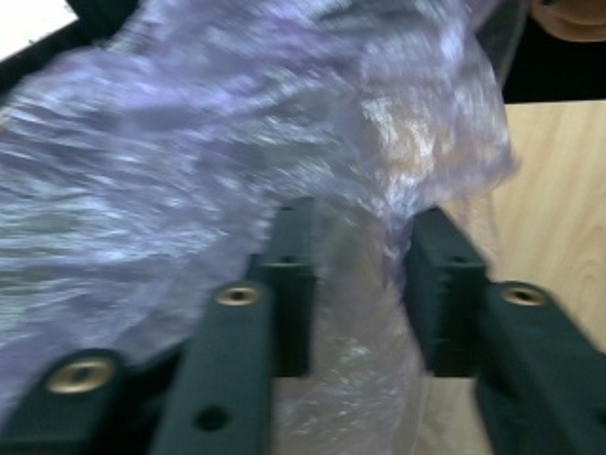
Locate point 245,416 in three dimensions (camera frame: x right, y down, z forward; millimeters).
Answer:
(-7, 23, 50)

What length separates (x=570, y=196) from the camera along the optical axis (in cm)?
33.6

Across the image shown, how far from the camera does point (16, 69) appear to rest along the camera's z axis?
1.699 meters

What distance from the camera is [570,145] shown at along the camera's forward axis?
1.215ft

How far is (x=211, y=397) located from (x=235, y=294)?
0.022 m

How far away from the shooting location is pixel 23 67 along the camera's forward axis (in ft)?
5.634

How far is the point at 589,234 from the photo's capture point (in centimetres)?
30.6

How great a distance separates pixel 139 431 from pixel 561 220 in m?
0.357

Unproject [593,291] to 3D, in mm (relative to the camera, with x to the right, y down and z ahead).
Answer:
(204, 45, 275)

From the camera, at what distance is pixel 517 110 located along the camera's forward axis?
1.432ft

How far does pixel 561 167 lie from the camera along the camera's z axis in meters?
0.359

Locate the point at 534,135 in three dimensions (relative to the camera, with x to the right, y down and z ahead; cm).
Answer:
(23.4, -9.2, 40.0)

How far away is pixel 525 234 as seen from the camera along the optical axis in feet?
1.089

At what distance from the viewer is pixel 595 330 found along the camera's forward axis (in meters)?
0.257
